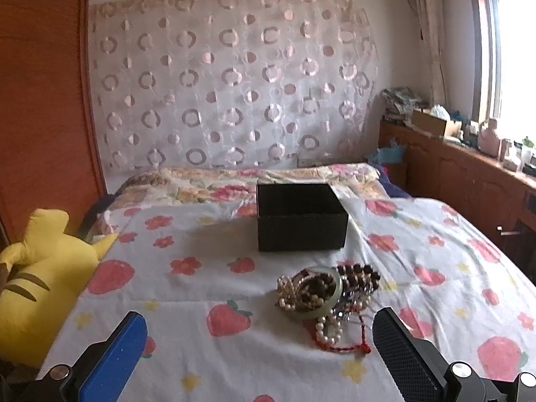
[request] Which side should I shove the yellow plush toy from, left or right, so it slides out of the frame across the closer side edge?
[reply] Right.
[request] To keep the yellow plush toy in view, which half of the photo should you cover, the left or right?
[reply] Right.
